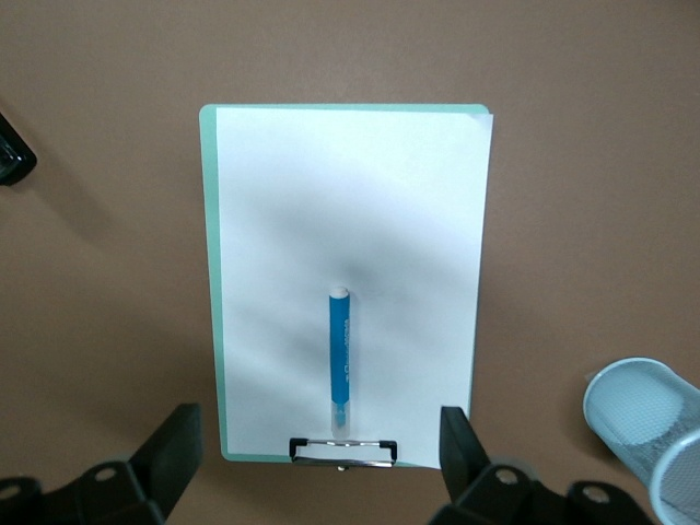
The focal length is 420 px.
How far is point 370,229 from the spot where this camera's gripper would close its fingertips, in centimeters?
19.6

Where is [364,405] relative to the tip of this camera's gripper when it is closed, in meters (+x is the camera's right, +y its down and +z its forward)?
(0.021, 0.062, 0.203)

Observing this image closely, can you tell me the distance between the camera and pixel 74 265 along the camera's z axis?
0.36 meters

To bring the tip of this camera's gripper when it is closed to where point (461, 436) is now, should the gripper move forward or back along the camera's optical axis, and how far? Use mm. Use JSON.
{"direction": "back", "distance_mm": 38}

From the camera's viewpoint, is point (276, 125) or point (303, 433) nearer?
point (276, 125)

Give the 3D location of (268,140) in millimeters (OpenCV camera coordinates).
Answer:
(-65, -96, 327)

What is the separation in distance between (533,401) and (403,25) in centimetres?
32.1

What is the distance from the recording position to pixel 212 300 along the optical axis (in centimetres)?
35.6

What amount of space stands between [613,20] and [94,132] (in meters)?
0.40

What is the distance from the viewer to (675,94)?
31.0 centimetres

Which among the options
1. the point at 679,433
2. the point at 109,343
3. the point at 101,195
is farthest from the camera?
the point at 109,343

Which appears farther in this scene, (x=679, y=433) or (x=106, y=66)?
(x=106, y=66)

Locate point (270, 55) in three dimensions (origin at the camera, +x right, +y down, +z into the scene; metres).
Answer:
(-0.062, -0.157, 0.316)

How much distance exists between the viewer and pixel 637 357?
0.35 m

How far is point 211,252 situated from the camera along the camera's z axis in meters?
0.35

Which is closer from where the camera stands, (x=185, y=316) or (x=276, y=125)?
(x=276, y=125)

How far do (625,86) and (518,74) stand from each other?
0.259ft

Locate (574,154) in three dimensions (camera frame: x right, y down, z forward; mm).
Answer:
(170, -84, 321)

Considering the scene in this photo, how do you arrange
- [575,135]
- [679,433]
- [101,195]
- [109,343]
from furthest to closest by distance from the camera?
[109,343] > [101,195] > [575,135] > [679,433]

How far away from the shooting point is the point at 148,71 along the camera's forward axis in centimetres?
32.2

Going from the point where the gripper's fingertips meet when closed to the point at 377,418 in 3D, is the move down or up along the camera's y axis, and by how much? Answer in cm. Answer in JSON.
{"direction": "down", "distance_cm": 7.4}

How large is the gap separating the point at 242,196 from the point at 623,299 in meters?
0.32

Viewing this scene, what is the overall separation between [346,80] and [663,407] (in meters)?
0.33

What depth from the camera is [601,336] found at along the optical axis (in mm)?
348

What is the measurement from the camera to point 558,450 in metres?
0.37

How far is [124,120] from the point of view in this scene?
0.33 metres

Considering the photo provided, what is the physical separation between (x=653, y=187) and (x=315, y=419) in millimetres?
333
